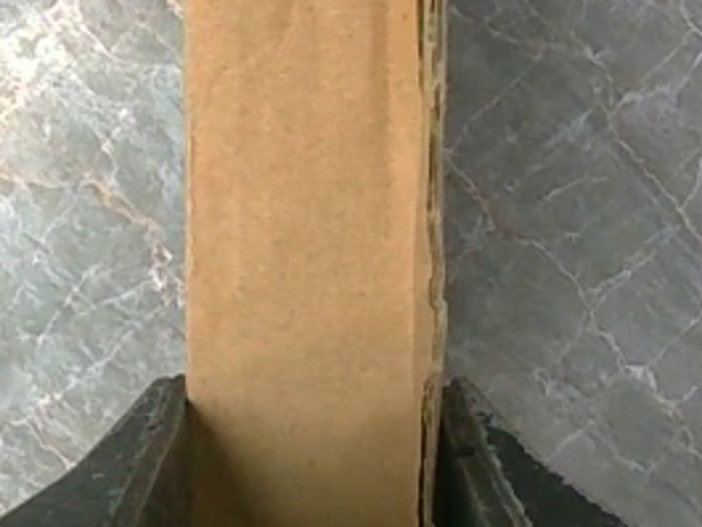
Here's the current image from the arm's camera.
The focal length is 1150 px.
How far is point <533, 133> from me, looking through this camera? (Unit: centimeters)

26

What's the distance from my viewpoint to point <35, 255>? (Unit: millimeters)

265

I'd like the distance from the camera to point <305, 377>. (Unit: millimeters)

134

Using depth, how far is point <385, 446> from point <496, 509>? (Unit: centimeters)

3

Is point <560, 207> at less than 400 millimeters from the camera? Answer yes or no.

yes

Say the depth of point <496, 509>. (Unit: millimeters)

101

